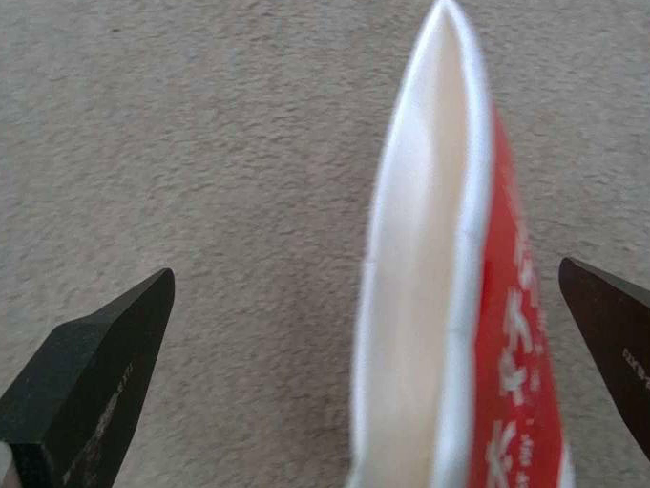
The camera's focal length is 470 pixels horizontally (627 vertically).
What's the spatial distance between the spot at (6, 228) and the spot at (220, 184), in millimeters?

89 mm

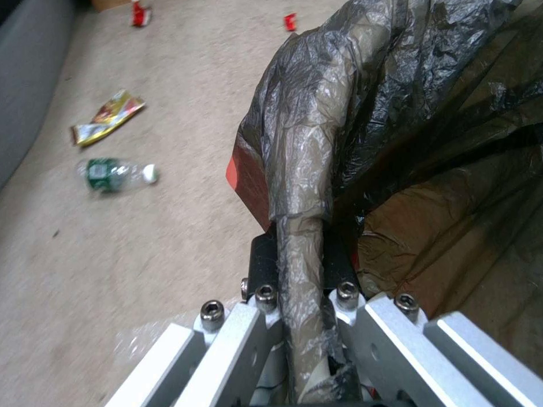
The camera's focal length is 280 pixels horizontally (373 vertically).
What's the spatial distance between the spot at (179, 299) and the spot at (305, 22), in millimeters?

779 mm

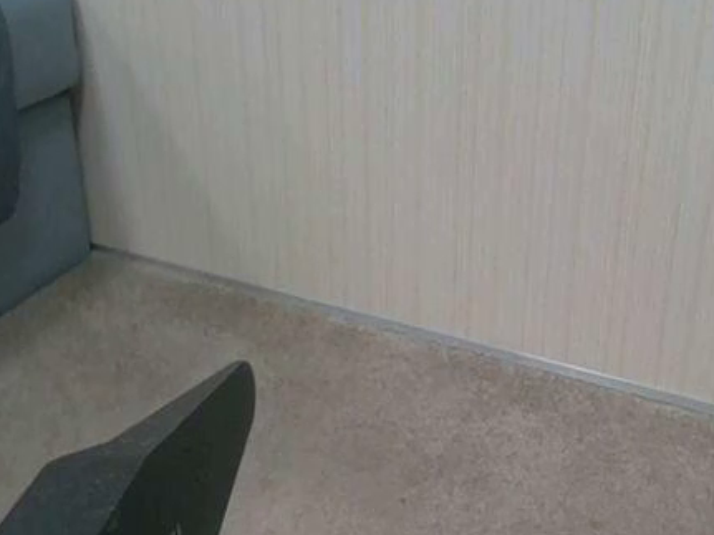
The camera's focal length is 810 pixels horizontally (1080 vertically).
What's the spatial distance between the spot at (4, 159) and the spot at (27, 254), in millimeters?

110 mm

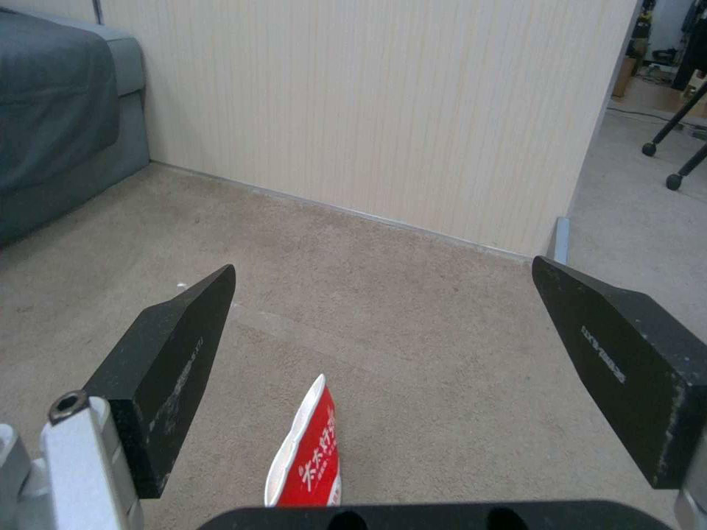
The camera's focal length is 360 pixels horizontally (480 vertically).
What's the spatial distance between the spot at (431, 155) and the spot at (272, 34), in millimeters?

454 mm

